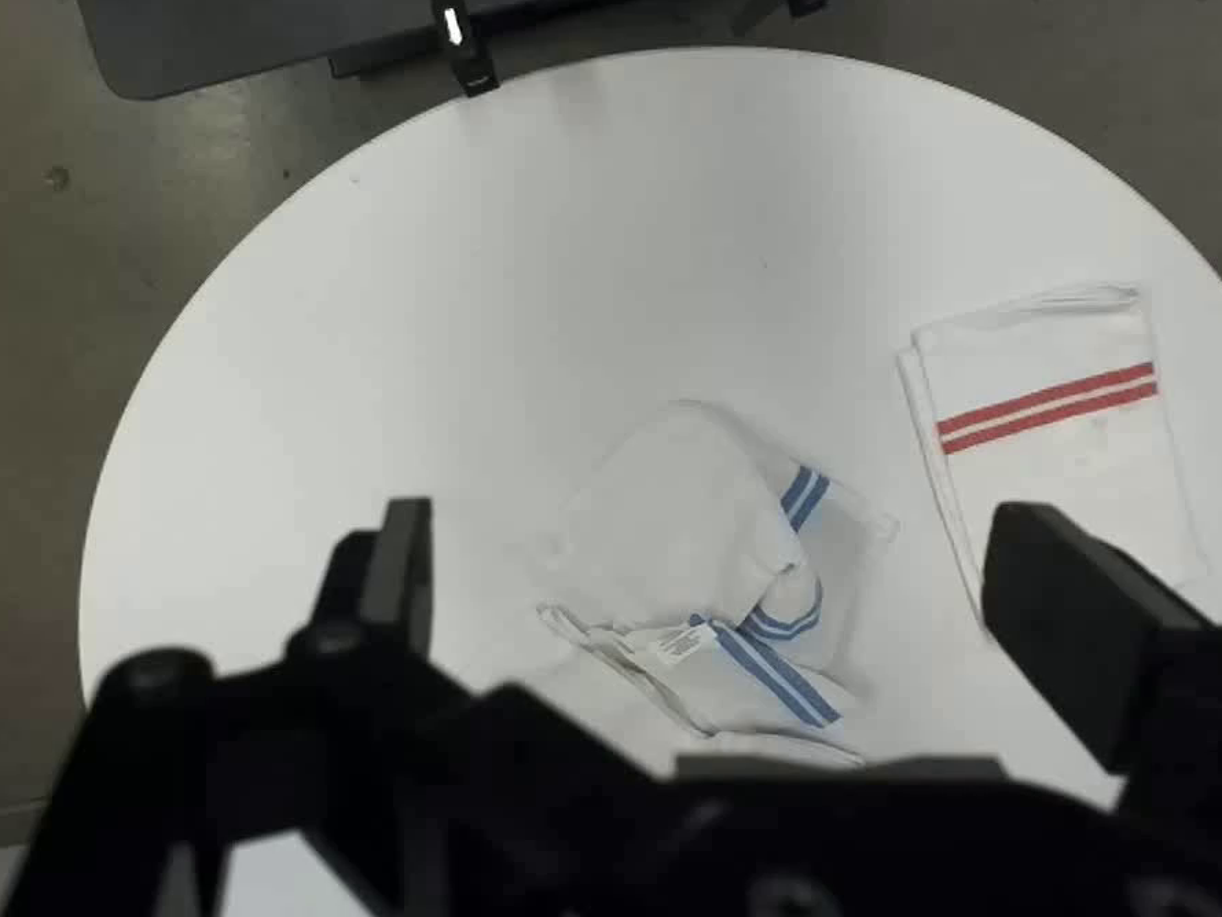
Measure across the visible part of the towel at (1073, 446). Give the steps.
Real size: about 15.7 cm
Edge pixels: (931, 479), (1168, 425)
Size in pixels = sqrt((1168 - 931)^2 + (479 - 425)^2) = 243 px
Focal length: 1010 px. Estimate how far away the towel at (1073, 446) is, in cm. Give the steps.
Depth = focal length * real size / size in pixels = 1010 * 15.7 / 243 = 65.3 cm
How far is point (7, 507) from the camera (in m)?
1.74
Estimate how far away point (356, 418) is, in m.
0.71
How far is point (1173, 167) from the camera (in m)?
1.47
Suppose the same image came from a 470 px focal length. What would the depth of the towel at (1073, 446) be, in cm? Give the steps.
Depth = focal length * real size / size in pixels = 470 * 15.7 / 243 = 30.4 cm
